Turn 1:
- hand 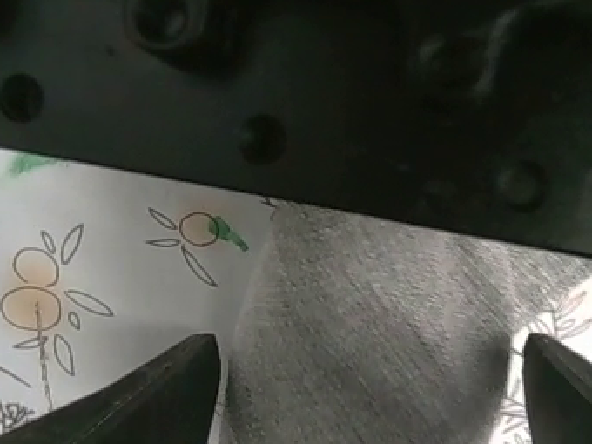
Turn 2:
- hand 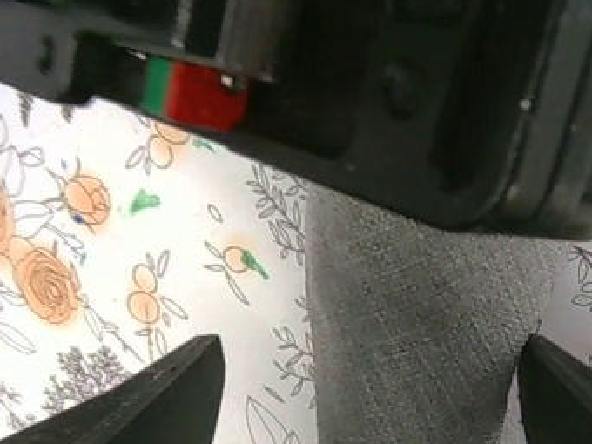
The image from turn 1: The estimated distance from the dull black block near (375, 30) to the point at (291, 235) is 100 millimetres.
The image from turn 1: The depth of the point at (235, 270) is 159 millimetres.
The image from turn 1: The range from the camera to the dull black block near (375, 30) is 50 millimetres.
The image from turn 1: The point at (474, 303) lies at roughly 147 millimetres from the camera.
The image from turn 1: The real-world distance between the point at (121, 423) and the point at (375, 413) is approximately 66 millimetres.
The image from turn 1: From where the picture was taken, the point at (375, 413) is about 147 millimetres away.
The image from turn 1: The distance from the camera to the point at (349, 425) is 147 millimetres.
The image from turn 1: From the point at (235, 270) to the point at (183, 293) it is 13 millimetres.
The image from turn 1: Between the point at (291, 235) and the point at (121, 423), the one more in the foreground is the point at (121, 423).
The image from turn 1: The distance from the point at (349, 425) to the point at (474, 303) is 38 millimetres.
